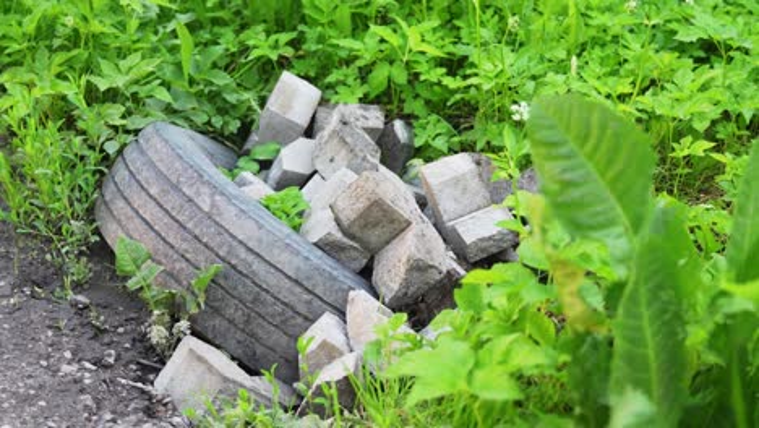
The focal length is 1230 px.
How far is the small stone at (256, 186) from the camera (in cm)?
404.3
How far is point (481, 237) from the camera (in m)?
3.803
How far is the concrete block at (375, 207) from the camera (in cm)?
368.9
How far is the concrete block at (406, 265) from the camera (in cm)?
359.2
